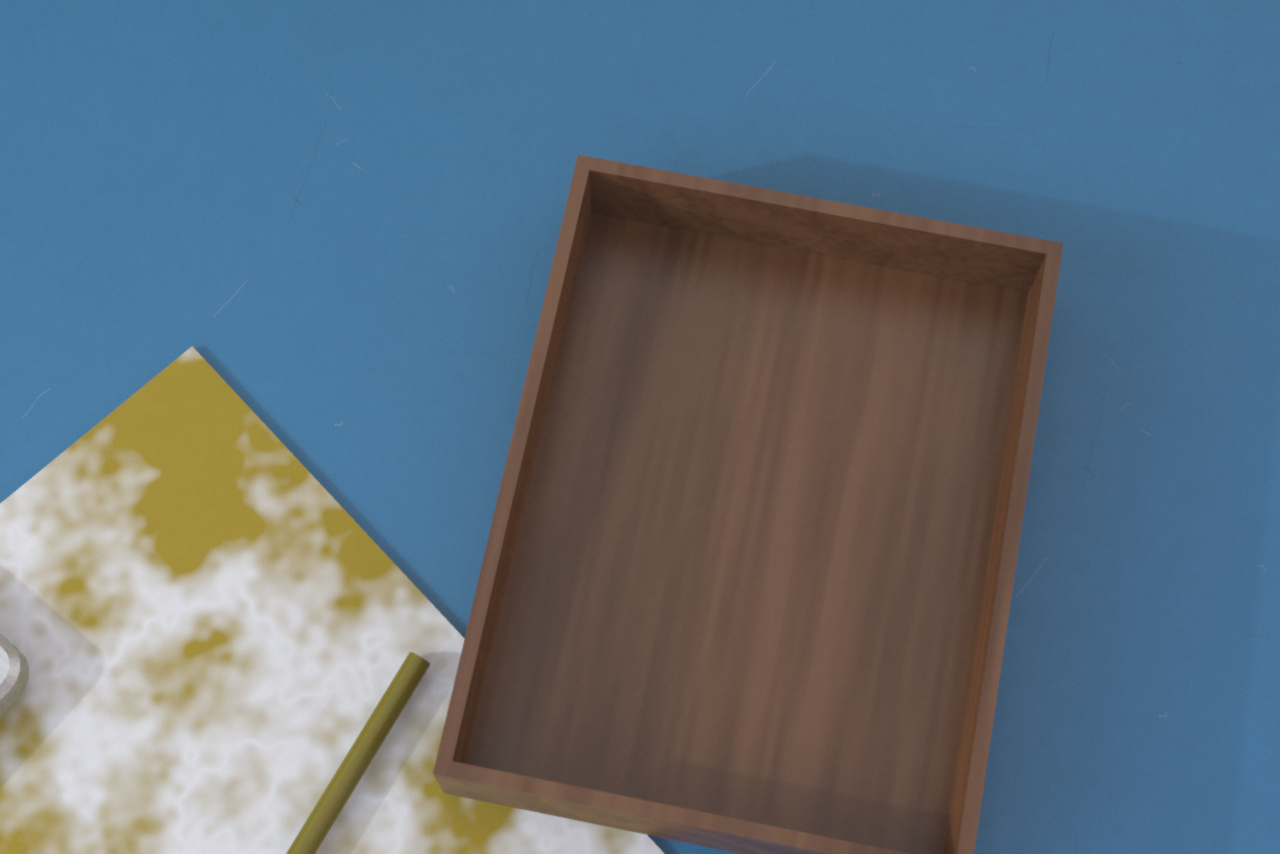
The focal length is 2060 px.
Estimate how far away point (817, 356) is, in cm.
53.4
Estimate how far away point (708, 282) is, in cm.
54.1
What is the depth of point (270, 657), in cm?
51.1
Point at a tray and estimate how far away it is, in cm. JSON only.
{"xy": [756, 522], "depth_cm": 52.0}
